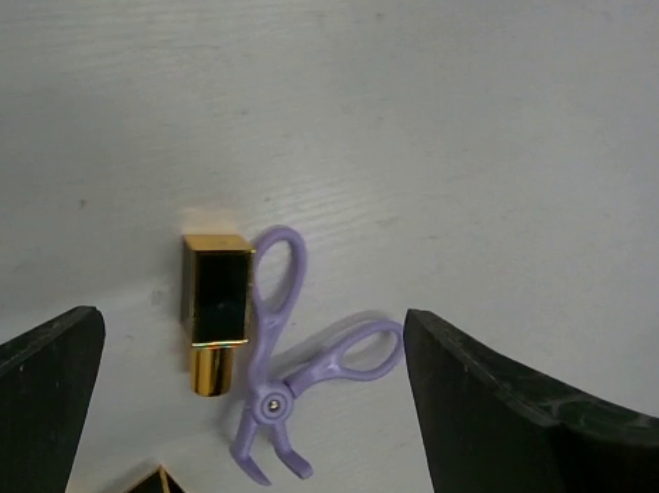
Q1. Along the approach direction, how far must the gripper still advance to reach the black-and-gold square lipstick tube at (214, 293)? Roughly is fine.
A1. 3 cm

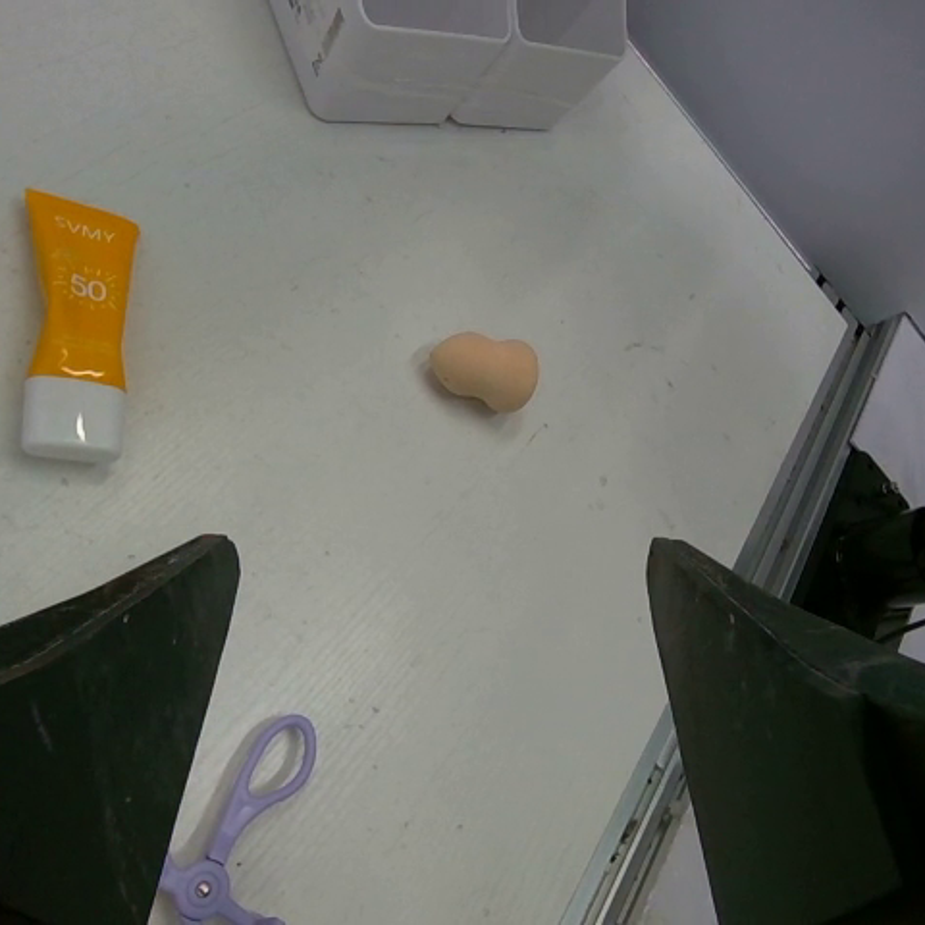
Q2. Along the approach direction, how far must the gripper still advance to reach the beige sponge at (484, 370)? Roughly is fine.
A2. 20 cm

